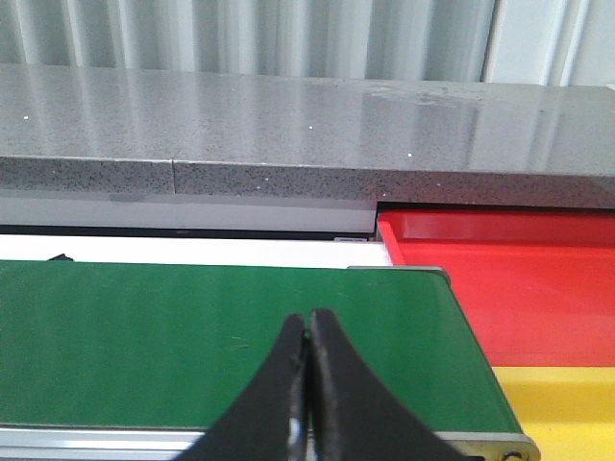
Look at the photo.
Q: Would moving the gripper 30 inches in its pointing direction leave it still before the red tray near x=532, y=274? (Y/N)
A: N
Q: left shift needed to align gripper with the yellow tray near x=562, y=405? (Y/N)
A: N
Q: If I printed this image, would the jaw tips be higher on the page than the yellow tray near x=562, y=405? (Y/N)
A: Y
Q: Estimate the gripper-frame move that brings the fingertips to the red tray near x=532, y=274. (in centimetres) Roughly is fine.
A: Right 23 centimetres, down 15 centimetres and forward 34 centimetres
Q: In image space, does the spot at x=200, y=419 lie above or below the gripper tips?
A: Below
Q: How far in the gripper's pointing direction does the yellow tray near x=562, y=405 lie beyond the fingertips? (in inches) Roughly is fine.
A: 6 inches
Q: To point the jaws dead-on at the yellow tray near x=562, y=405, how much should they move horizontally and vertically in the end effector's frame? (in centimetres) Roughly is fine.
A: Right 17 centimetres and down 16 centimetres
